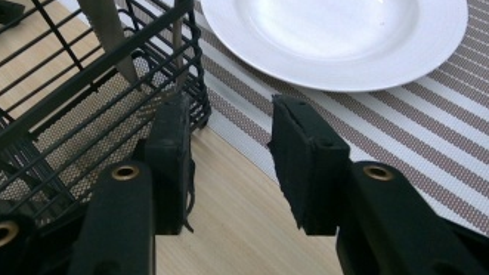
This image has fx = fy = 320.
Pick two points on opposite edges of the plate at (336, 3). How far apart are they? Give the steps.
Actual size ~ 20.4 cm
Edges: (203, 6), (466, 6)
Apparent size = 466 - 203 = 263 px
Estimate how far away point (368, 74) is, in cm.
22.4
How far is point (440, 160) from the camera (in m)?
0.219
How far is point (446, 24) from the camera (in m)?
0.240
